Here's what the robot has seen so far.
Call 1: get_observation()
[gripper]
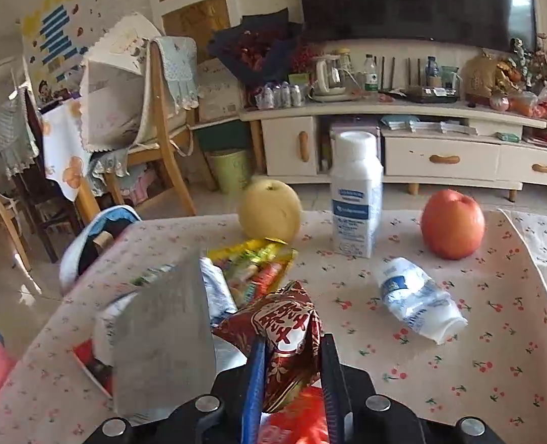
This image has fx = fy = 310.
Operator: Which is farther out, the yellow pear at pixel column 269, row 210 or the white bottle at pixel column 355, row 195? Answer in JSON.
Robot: {"result": "yellow pear"}
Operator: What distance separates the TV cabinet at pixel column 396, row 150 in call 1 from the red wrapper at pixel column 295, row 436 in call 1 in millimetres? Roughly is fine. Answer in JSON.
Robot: {"result_mm": 1305}
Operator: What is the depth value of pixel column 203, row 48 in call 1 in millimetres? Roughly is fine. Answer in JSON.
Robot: {"result_mm": 1528}
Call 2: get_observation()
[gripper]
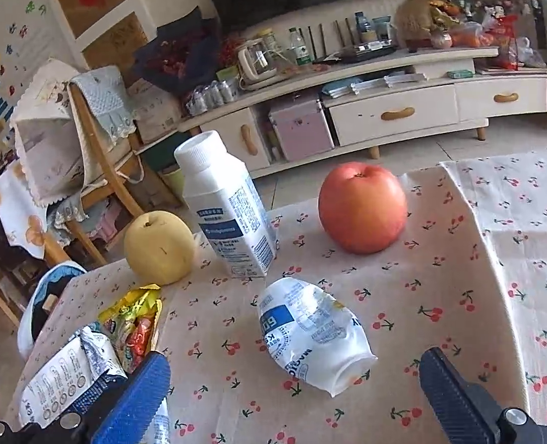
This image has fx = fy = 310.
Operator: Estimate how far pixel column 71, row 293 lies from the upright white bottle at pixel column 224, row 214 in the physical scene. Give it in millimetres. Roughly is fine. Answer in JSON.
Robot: {"result_mm": 371}
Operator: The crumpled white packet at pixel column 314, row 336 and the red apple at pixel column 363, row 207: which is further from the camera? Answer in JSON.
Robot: {"result": "red apple"}
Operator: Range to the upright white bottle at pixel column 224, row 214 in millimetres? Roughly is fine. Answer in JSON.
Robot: {"result_mm": 249}
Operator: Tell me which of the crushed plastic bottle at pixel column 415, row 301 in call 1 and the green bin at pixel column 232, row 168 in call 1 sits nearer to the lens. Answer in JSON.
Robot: {"result": "crushed plastic bottle"}
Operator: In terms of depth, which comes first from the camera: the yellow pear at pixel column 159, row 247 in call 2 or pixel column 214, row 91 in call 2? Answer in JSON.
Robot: {"result": "yellow pear at pixel column 159, row 247 in call 2"}
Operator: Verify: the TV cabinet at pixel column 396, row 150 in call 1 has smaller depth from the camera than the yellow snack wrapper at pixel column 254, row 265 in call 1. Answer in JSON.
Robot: {"result": false}
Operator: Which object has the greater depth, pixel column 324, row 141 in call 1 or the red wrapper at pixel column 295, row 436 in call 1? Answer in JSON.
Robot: {"result": "pixel column 324, row 141 in call 1"}
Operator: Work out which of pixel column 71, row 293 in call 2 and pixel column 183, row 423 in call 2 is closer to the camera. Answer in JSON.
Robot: {"result": "pixel column 183, row 423 in call 2"}
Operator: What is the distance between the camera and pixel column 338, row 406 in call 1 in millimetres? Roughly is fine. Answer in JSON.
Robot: {"result_mm": 69}
